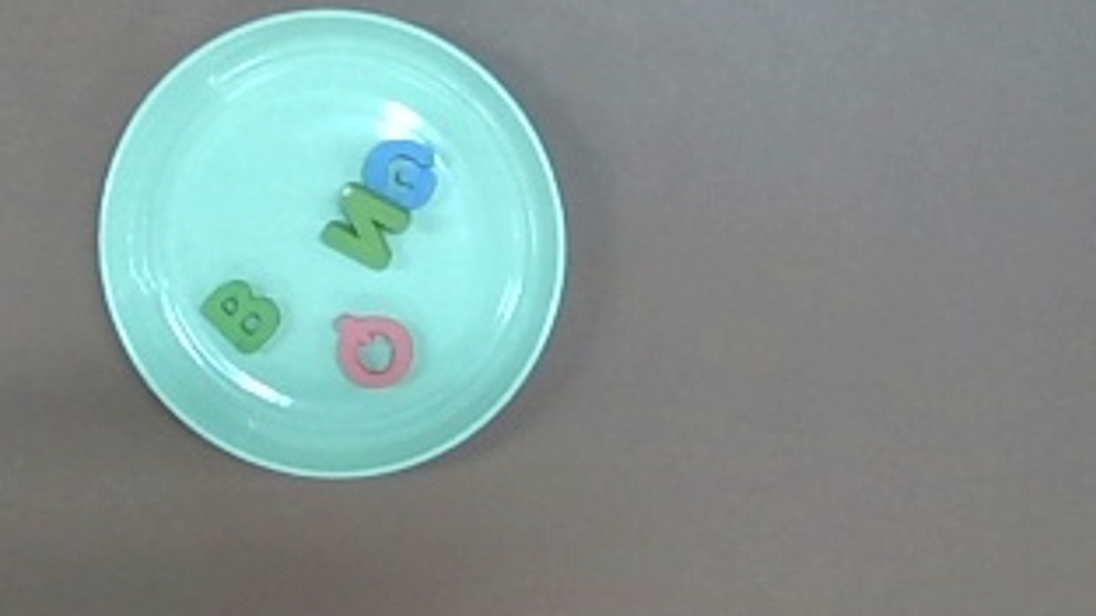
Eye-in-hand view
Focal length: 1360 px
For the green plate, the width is 19.8 cm.
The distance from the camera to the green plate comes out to 58.1 cm.
